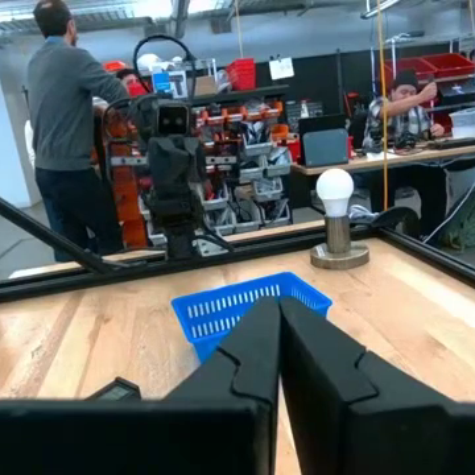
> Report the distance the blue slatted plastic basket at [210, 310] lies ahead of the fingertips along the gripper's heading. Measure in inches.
14.4 inches.
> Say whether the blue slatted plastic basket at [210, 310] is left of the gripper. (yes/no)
Yes.
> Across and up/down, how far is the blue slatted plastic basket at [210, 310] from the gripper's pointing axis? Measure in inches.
Left 1.7 inches and down 8.4 inches.
